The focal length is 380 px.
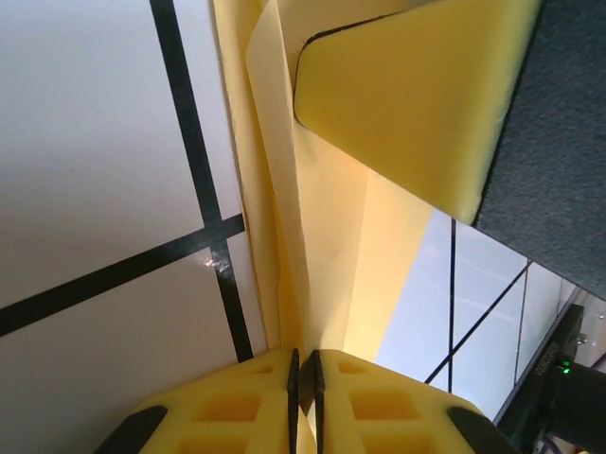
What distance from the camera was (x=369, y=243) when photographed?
10.9 centimetres

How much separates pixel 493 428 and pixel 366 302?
0.188 feet

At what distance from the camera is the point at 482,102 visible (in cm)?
5.3

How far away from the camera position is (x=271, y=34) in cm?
6.8

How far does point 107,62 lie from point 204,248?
3.5 centimetres

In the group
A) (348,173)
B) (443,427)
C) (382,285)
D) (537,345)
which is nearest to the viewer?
(443,427)

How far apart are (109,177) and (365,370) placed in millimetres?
61

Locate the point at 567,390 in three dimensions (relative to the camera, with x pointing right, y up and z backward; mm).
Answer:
(205, -124, -286)

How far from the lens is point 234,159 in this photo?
0.074 metres

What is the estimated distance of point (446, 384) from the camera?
175 millimetres

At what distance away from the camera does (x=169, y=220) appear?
67mm

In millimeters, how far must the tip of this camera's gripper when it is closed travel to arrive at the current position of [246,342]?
18

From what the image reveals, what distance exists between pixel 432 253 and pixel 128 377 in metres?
0.109

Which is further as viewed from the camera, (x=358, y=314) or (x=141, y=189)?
(x=358, y=314)

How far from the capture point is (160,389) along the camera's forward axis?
7.2 centimetres

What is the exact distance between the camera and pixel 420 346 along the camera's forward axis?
0.486 ft

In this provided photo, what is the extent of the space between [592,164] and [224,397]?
0.073m

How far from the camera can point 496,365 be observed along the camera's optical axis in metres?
0.227

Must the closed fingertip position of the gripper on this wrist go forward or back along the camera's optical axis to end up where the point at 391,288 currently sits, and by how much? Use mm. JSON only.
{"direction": "forward", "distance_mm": 29}

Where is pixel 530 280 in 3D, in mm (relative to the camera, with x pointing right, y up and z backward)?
(150, -34, -243)

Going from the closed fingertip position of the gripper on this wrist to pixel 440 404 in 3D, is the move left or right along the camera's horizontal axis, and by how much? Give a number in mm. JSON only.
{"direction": "right", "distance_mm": 23}

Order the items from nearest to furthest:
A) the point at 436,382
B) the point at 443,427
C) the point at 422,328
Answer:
the point at 443,427 → the point at 422,328 → the point at 436,382

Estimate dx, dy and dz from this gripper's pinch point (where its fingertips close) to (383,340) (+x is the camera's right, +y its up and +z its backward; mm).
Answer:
(26, -4, -33)

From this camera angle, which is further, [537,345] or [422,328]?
[537,345]

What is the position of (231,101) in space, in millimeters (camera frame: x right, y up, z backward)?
(-13, 24, -71)

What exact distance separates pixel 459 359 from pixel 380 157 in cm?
15.3
